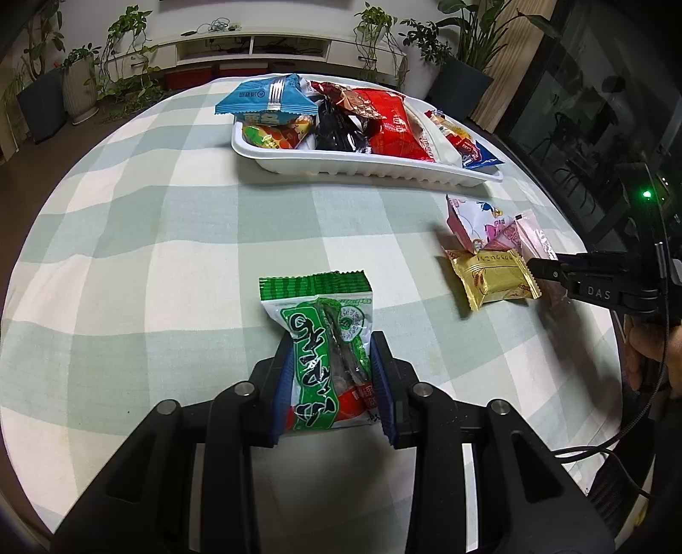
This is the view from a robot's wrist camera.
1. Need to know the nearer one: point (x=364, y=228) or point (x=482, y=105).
point (x=364, y=228)
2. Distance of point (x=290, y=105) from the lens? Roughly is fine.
~0.17 metres
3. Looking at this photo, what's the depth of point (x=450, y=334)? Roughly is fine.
~0.15 metres
